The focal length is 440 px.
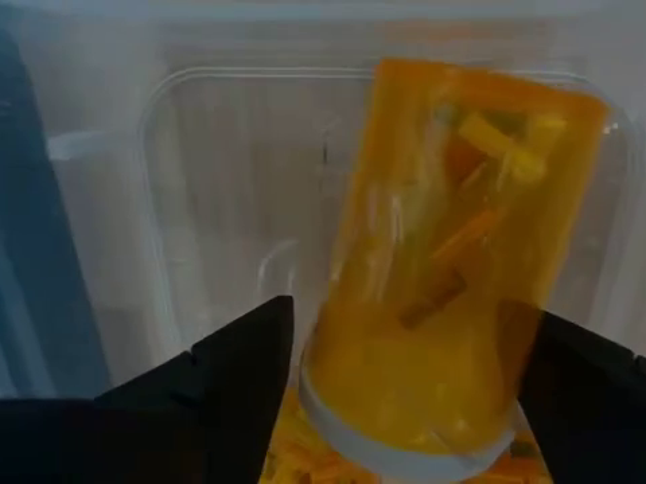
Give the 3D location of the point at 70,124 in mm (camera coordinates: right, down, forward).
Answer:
(-60, -28, 110)

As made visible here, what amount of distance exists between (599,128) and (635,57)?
0.60 inches

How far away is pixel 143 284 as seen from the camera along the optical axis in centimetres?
12.4

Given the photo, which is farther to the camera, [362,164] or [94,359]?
[94,359]

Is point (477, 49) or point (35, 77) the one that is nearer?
point (477, 49)

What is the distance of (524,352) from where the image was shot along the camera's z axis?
0.08 metres

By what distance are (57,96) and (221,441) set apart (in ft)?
0.29

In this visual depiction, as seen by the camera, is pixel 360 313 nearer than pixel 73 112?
Yes

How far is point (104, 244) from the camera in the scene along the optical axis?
0.12m

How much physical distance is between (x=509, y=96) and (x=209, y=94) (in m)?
0.06

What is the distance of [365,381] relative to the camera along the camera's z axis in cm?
8.5

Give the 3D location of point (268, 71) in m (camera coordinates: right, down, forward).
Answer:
(-0.011, -0.036, 0.094)

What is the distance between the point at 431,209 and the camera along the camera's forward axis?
0.262 ft

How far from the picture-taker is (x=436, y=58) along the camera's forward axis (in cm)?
8.5

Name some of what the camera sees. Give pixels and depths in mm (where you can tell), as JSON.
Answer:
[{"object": "orange pill bottle", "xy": [458, 242], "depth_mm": 79}, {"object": "clear bin", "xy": [203, 202]}]

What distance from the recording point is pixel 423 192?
0.08 meters

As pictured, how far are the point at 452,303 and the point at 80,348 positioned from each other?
0.379ft

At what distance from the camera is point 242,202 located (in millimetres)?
107
